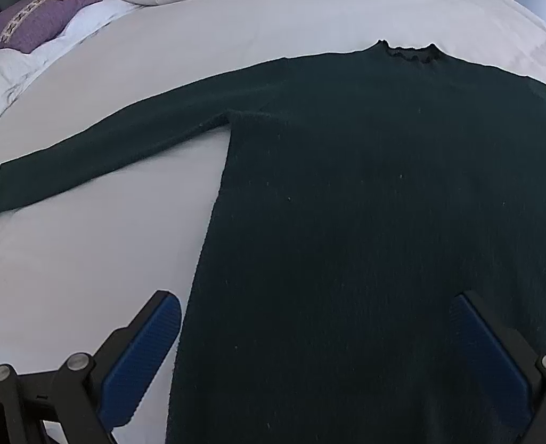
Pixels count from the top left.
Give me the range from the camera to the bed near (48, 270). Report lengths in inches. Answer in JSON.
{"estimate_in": 10.6}
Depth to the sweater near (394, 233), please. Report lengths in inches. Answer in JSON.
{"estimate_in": 10.2}
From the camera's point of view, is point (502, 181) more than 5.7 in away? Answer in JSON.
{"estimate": true}
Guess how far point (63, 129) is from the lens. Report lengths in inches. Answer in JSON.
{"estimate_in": 16.9}
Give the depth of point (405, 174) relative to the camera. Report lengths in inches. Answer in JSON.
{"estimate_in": 11.8}
